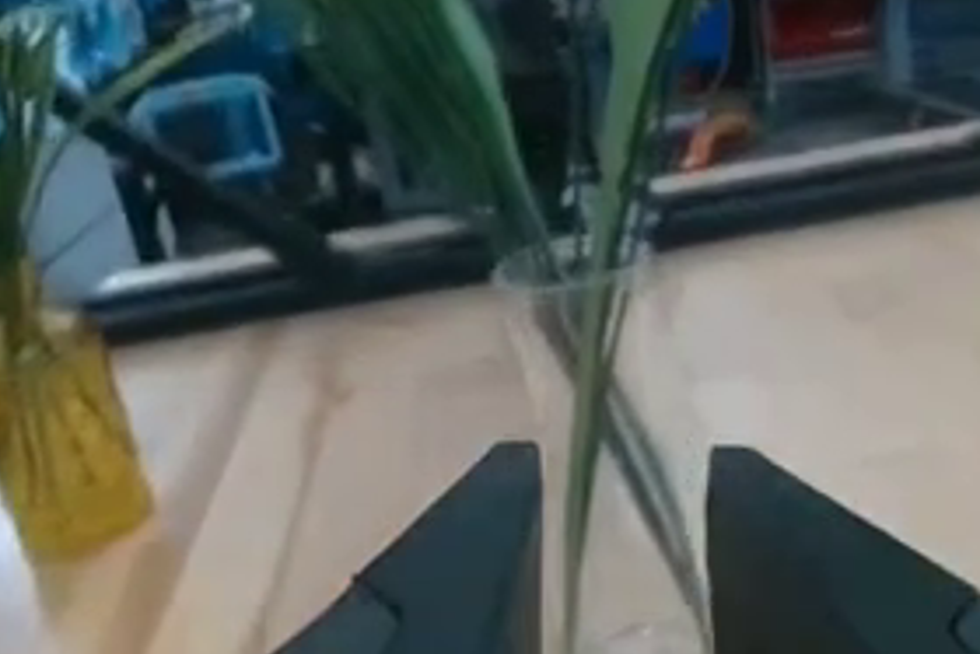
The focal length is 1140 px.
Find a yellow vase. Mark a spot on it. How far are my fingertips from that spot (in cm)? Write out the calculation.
Where the fingertips would meet: at (636, 481), depth ~ 10.9 cm
Yellow vase: at (54, 431), depth ~ 48.8 cm
Ahead = object depth - fingertip depth = 48.8 - 10.9 = 37.9 cm
Right of the fingertips ~ -21.4 cm
Down from the fingertips ~ 4.3 cm
Distance = sqrt(ahead**2 + right**2 + down**2) = sqrt(37.9**2 + (-21.4)**2 + 4.3**2) = 43.7 cm
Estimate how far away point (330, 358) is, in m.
0.674
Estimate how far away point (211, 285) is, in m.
0.801
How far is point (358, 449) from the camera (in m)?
0.557
